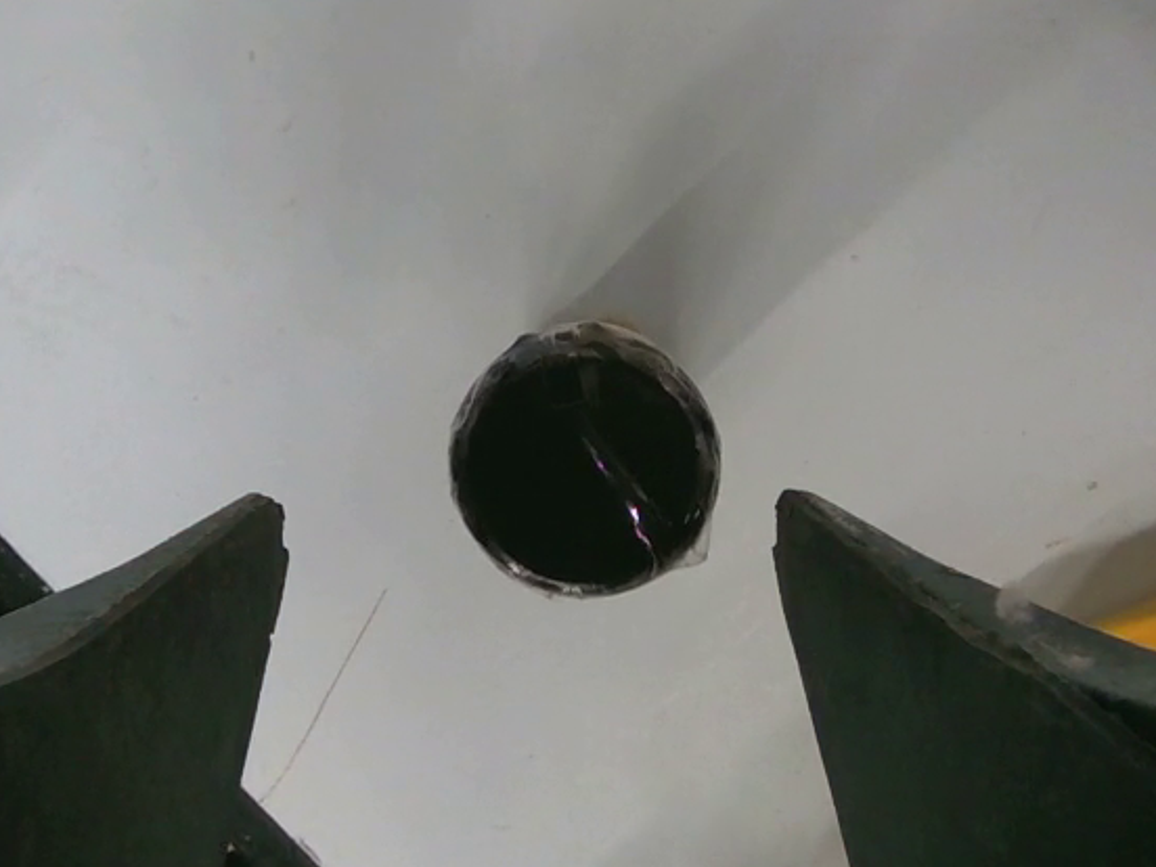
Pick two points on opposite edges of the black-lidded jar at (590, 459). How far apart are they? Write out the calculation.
Real span ≈ 4.1 cm
Opposite edges: (449, 459), (721, 459)
Span in pixels = 721 − 449 = 272 px
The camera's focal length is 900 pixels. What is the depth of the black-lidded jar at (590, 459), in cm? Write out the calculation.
Distance = focal length × real span / span in pixels = 900 × 4.1 / 272 = 13.6 cm
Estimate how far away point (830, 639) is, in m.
0.122
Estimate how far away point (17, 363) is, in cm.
24.5
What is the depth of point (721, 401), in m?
0.237
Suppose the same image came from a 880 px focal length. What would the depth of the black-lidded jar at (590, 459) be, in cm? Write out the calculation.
Distance = focal length × real span / span in pixels = 880 × 4.1 / 272 = 13.3 cm
